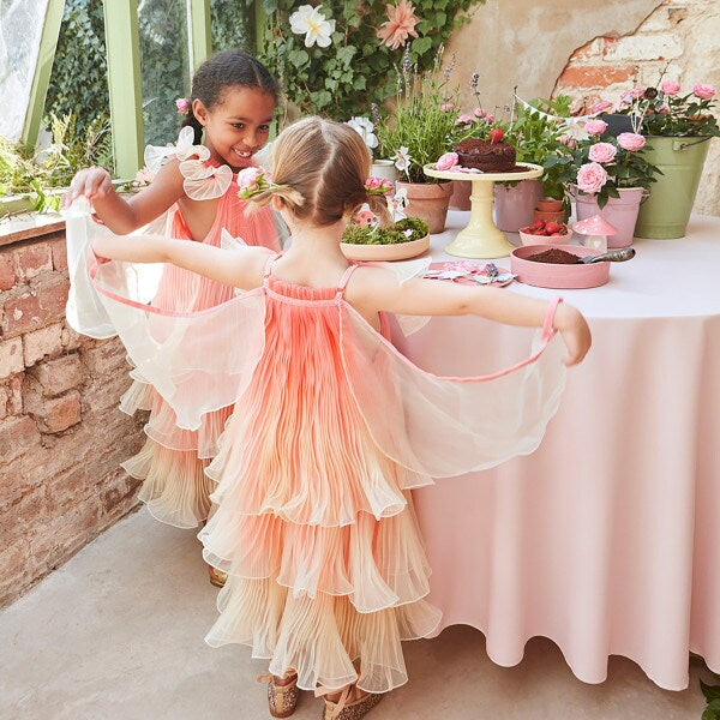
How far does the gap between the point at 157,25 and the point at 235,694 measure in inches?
94.3

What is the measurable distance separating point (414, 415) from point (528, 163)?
1136mm

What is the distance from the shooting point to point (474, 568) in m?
1.89

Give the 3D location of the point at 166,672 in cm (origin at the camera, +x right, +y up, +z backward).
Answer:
(-50, -80, -202)

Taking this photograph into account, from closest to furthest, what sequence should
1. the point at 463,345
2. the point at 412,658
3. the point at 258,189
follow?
the point at 258,189
the point at 463,345
the point at 412,658

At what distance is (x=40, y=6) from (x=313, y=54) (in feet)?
5.15

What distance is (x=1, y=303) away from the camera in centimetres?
215

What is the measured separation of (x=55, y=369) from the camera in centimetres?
238

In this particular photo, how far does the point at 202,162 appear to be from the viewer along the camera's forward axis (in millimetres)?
2105

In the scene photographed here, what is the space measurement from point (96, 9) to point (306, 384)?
1816 millimetres

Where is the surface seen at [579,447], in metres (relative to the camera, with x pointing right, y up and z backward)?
(0.47, -0.19, -1.68)

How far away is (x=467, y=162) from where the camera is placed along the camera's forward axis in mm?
2113

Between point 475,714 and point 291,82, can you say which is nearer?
point 475,714

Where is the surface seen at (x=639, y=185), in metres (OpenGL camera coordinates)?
(0.81, 0.51, -2.29)

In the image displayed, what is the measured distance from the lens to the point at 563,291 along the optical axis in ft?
6.09

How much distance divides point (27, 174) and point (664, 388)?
1879mm

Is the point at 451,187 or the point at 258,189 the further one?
the point at 451,187

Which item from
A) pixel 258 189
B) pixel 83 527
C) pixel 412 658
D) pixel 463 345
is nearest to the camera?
pixel 258 189

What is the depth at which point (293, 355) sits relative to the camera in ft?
5.25

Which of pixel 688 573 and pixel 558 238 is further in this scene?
pixel 558 238

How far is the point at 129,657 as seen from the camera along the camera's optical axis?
6.81 feet

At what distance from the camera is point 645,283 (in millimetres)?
1897

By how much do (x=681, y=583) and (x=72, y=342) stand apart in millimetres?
1831
